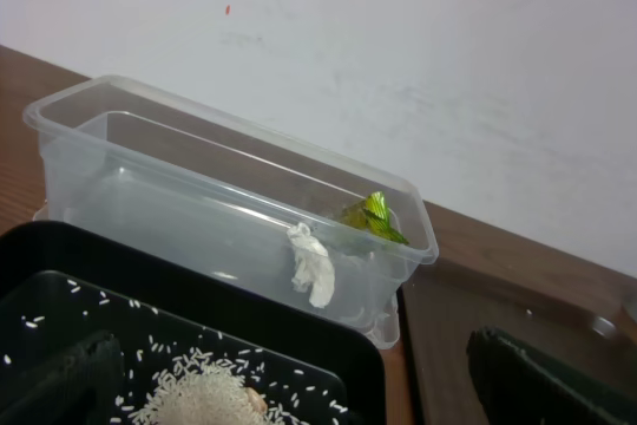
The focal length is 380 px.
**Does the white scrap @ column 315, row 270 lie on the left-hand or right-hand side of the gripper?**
right

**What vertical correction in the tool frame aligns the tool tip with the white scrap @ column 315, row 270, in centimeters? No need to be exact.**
10 down

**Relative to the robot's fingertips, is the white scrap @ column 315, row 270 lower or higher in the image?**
higher

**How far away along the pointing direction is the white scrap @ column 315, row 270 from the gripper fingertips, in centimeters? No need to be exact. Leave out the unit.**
18

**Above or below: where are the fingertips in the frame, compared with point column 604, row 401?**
above

